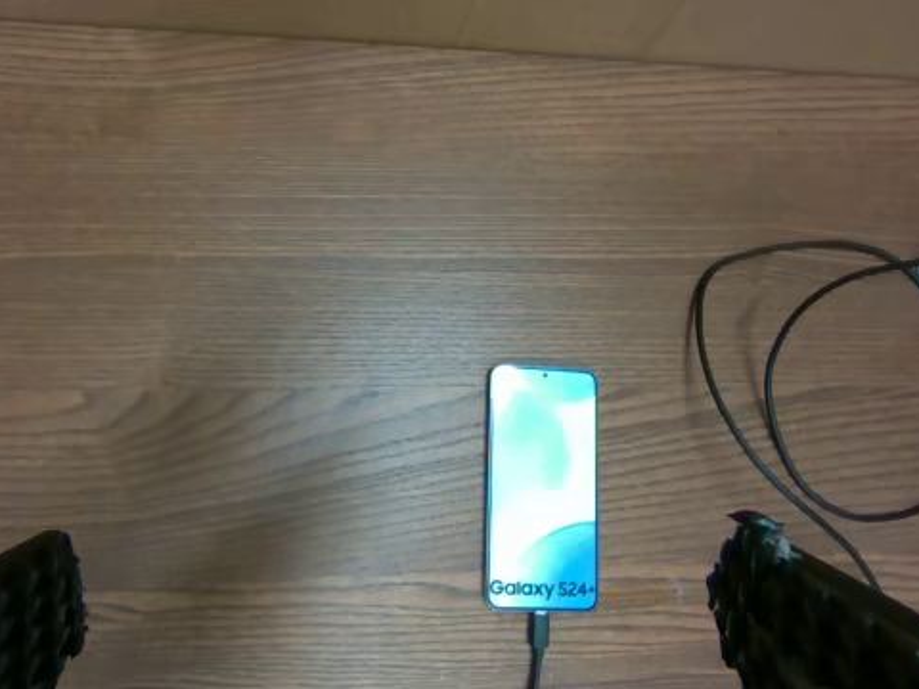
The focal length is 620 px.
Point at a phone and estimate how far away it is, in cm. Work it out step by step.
Position in the image: (542, 525)
Opposite edges: (541, 368), (541, 609)
Span in pixels = 609 − 368 = 241 px
Real span ≈ 15.7 cm
Depth = focal length × real span / span in pixels = 620 × 15.7 / 241 = 40.4 cm
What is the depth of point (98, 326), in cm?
40.0
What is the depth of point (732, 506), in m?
0.435
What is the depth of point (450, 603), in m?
0.401
